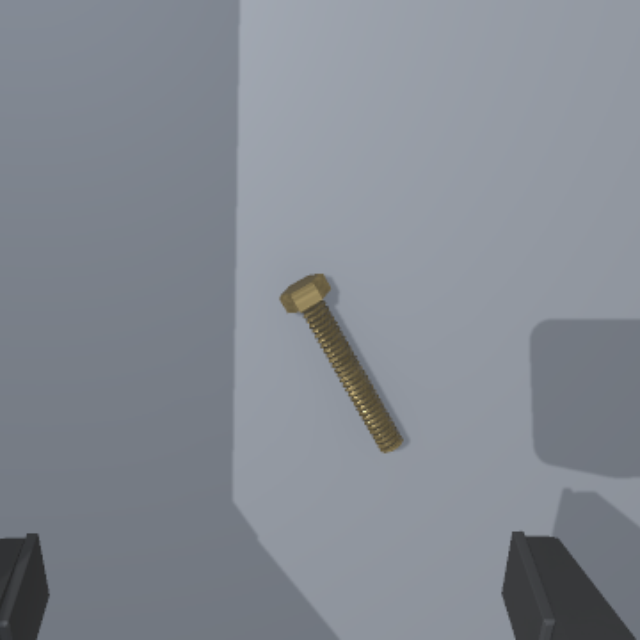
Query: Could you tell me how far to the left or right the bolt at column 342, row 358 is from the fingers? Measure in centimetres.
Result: Something like 1.2 cm to the right.
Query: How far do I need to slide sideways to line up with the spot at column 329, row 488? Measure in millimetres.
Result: Roughly 11 mm to the right.
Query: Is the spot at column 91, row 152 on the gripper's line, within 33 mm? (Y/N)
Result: N
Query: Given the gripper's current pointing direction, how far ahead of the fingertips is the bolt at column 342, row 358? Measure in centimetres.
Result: Still 4.8 cm.
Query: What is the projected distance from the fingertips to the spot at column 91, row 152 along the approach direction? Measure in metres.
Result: 0.062 m more.
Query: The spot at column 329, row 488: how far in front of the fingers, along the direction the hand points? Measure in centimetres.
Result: About 4.6 cm.
